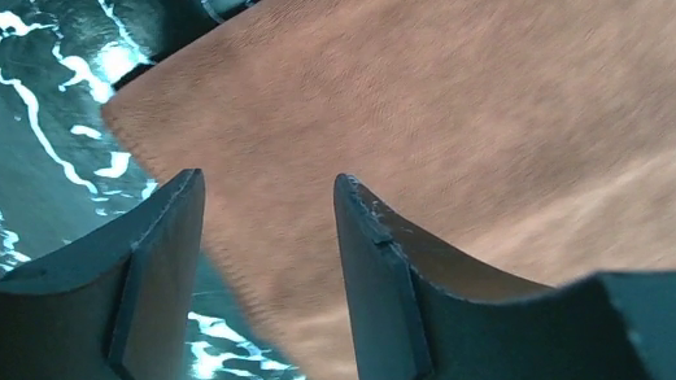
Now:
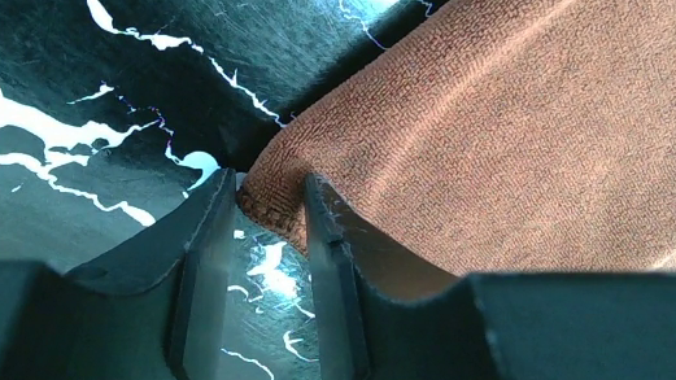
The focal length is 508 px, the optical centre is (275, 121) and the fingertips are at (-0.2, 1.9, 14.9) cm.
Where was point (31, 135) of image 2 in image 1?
out of view
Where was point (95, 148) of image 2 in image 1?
[6, 32]
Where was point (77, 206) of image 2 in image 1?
out of view
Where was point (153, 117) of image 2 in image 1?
[51, 21]
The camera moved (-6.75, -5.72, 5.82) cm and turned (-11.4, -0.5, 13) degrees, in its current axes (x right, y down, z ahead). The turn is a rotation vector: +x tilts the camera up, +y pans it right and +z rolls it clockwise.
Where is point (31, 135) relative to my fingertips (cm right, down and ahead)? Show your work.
Same point in image 1: out of view, so can't triangulate
Estimated depth ≈ 13.0 cm
Right of the camera = (x - centre x) * depth / focal length = (31 - 275) * 13.0 / 508 = -6.2 cm
Down from the camera = (y - centre y) * depth / focal length = (135 - 121) * 13.0 / 508 = 0.4 cm
From the fingertips = (right, down, depth) - fingertips = (-6.2, 0.4, 13.0) - (-0.2, 1.9, 14.9) = (-6.0, -1.5, -1.9) cm
Between the fingers? no
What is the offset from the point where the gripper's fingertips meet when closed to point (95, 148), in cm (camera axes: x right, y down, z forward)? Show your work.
Same point in image 1: (6, 32)
Lens distortion: small
Without the rotation = (6, 32) rotated by (11.4, 0.5, -13) degrees = (-25, -9)
Shift in y = -9 - 148 = -157 px
Pixels from centre = -9 - 121 = -130 px
Depth = (focal length * move down - pixels from centre * move ahead) / shift = (508 * (-5.72) - (-130) * 5.82) / (-157) = (-2905.76 - (-756.6)) / (-157) = -2149.16 / (-157) = 13.7 cm
Right of the camera = (x - centre x) * depth / focal length = (95 - 275) * 13.7 / 508 = -4.9 cm
Down from the camera = (y - centre y) * depth / focal length = (148 - 121) * 13.7 / 508 = 0.7 cm
From the fingertips = (right, down, depth) - fingertips = (-4.9, 0.7, 13.7) - (-0.2, 1.9, 14.9) = (-4.7, -1.2, -1.2) cm
Between the fingers? maybe
